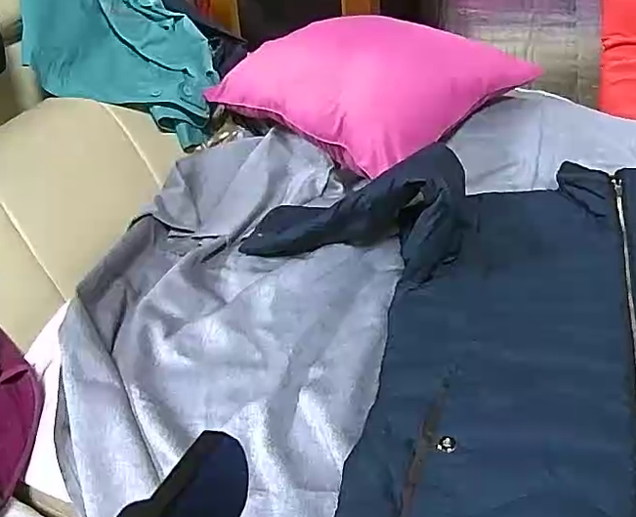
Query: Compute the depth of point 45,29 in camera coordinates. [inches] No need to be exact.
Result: Around 33 inches.
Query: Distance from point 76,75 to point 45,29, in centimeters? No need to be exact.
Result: Roughly 10 centimeters in a straight line.
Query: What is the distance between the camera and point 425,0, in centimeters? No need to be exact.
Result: The depth is 129 centimeters.
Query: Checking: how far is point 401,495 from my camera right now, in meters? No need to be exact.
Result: About 0.41 meters.
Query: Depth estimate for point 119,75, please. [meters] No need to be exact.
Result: Approximately 0.92 meters.
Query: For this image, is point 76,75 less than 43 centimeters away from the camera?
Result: No.
